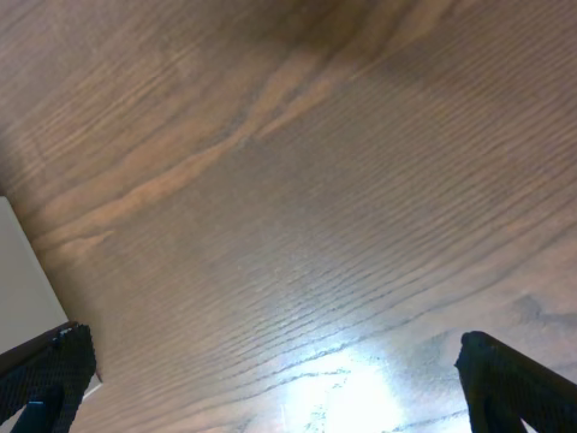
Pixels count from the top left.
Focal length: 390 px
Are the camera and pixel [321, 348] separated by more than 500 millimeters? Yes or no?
no

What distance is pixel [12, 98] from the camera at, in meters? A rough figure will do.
Its depth is about 0.32 meters.

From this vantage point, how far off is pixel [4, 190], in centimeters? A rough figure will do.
Close to 33 centimeters.

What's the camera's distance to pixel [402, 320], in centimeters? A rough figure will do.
I'd estimate 27 centimeters.

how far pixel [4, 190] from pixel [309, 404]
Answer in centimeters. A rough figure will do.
I get 31 centimeters.

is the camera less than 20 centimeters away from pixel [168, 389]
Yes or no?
no

